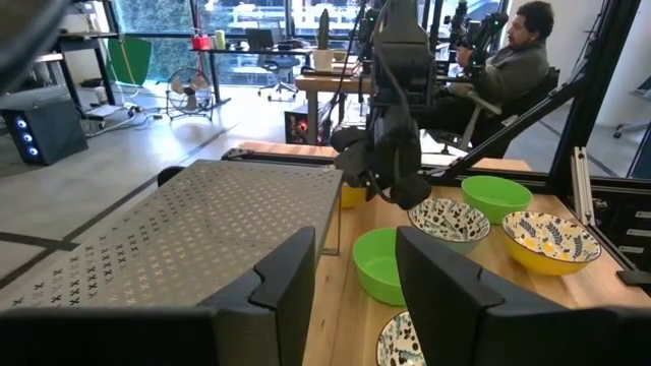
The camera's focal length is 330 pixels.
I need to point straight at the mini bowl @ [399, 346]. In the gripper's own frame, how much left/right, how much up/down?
Right: 2.4 in, down: 8.1 in.
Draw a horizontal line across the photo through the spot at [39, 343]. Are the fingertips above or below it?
Above.
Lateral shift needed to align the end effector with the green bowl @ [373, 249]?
Right: 2.2 in.
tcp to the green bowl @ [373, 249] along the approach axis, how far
Roughly 12.7 in.
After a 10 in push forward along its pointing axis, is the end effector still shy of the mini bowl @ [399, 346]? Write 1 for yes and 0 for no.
0
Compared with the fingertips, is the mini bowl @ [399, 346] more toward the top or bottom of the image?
Bottom.
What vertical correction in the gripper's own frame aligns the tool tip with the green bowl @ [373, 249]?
Down: 7.6 in.
